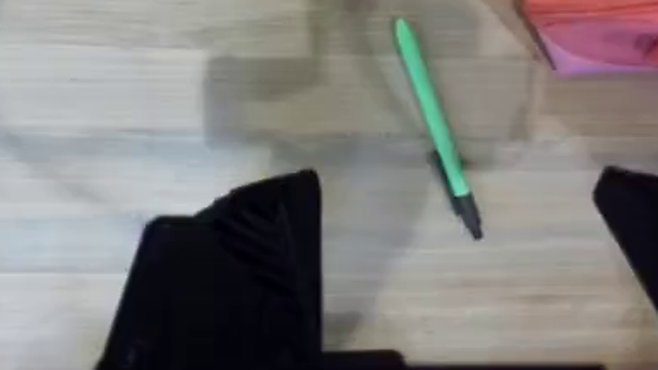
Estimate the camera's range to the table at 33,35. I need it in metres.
About 0.329 metres.

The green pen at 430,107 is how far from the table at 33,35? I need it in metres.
~0.223 metres

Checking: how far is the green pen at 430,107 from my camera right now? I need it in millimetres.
Close to 361 millimetres.

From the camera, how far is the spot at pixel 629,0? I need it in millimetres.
Its depth is about 281 millimetres.

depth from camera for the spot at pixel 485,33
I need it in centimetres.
Depth: 35.6 centimetres.

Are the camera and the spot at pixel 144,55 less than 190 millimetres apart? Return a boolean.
False

